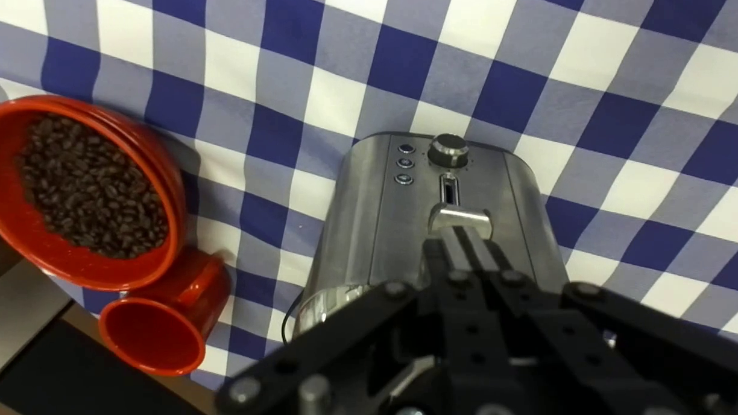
Prompt: Tell me the distance from the viewpoint to the red mug at x=160, y=328. (Unit: m)
Response: 0.406 m

Prompt: Of pixel x=168, y=81 and pixel x=140, y=345, which sits deeper in the scene?
Response: Pixel x=140, y=345

Prompt: What's the depth to pixel x=119, y=188? (Unit: m)
Response: 0.356 m

Prompt: What is the depth value of pixel x=131, y=186? (Unit: m)
Response: 0.354 m

Prompt: which of pixel x=149, y=70 and pixel x=402, y=155 does the camera see from farther away
Response: Pixel x=149, y=70

Prompt: Need depth of pixel x=643, y=391 from the camera. (Unit: m)
Response: 0.076 m

Prompt: distance from the red mug at x=160, y=328 to pixel x=140, y=345? (Unit: m)
Response: 0.020 m

